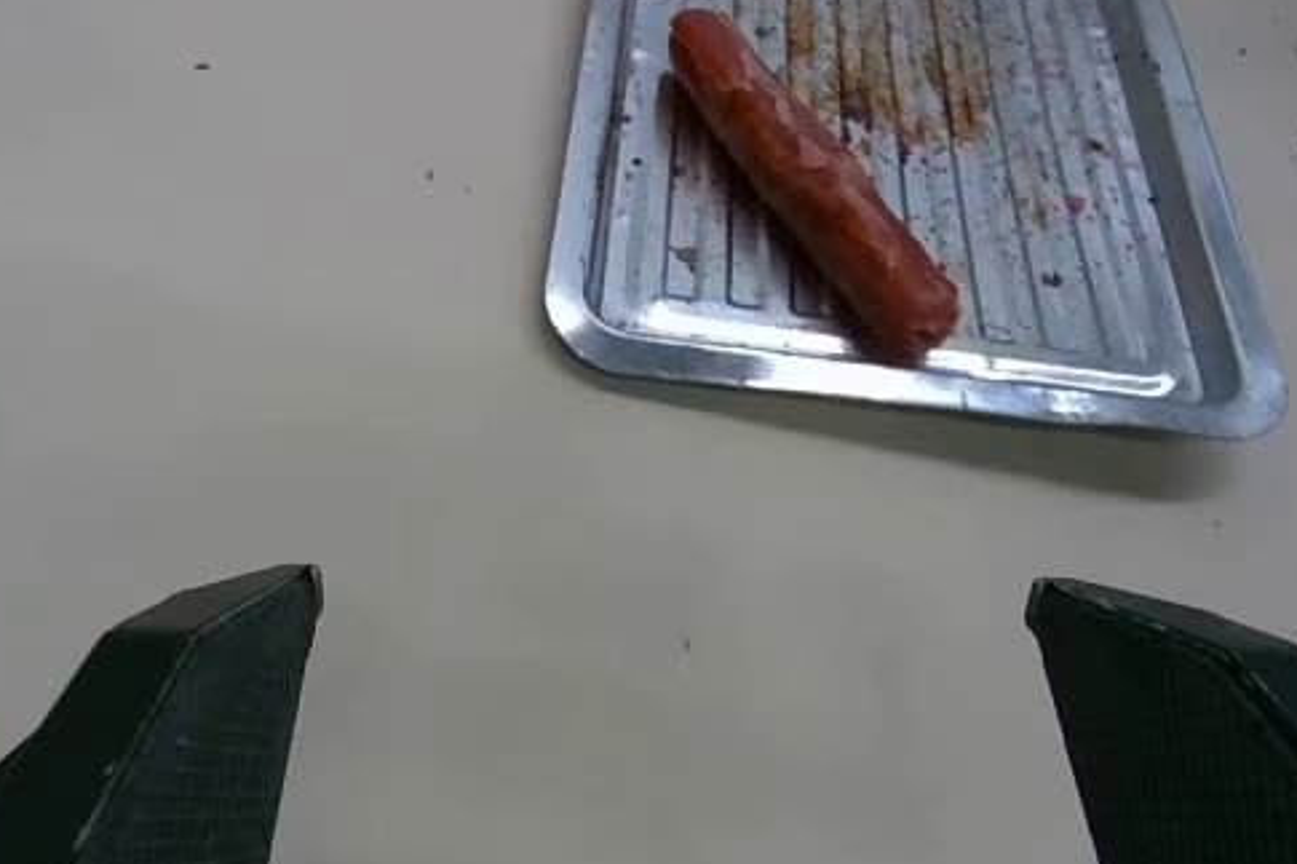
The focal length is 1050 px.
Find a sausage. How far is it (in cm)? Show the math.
Position in the image: (905, 300)
Opposite edges: (772, 207), (846, 150)
Size in the image = √((846 - 772)² + (207 - 150)²) = 93 px
Actual size ≈ 1.7 cm
Distance from the camera = focal length × actual size / size in the image = 1050 × 1.7 / 93 = 19.2 cm
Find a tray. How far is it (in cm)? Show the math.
Position in the image: (982, 44)
Opposite edges: (573, 112), (1217, 173)
Size in the image = √((1217 - 573)² + (173 - 112)²) = 647 px
Actual size ≈ 13.4 cm
Distance from the camera = focal length × actual size / size in the image = 1050 × 13.4 / 647 = 21.7 cm
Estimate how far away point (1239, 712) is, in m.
0.069
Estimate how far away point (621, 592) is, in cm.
15.4
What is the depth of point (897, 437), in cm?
17.8
